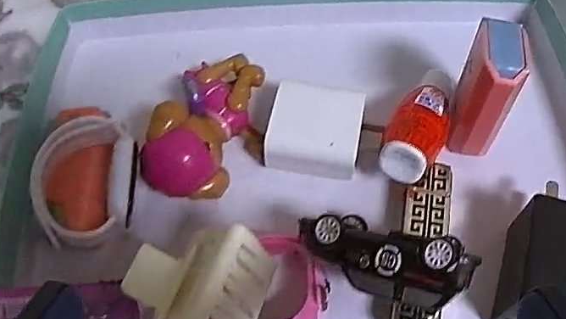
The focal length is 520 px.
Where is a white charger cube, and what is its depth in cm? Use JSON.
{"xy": [315, 130], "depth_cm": 23.6}
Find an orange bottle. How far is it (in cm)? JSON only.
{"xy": [418, 120], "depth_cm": 22.8}
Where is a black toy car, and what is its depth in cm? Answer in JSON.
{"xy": [389, 258], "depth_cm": 18.6}
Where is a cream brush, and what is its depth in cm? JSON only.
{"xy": [202, 290], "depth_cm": 17.5}
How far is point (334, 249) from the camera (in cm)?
19.6
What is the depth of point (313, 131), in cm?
23.5
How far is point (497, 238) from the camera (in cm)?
23.5
